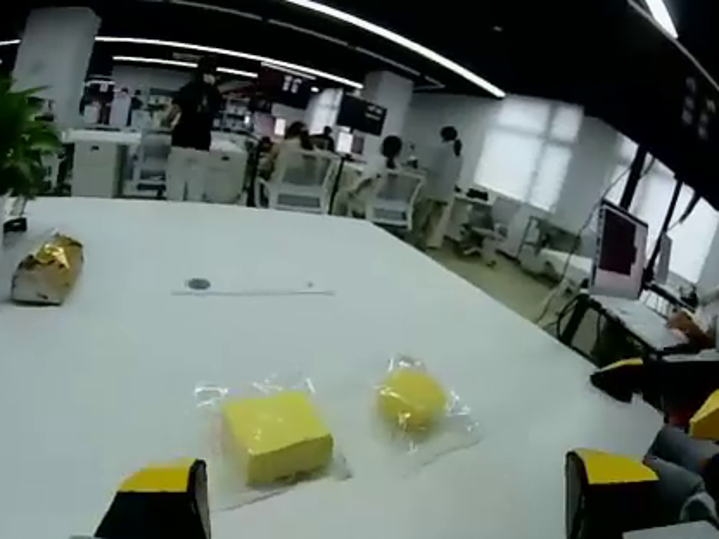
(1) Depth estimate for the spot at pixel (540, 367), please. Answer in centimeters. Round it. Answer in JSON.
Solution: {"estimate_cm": 60}
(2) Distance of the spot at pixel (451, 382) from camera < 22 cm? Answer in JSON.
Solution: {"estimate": false}
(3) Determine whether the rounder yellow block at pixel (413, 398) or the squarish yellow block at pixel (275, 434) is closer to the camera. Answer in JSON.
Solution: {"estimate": "squarish yellow block"}
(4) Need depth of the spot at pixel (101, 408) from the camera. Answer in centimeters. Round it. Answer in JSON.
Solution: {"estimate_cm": 28}
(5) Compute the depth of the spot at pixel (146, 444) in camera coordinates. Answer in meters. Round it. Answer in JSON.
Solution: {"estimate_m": 0.27}
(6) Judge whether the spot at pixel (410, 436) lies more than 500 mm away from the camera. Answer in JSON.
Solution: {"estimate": false}
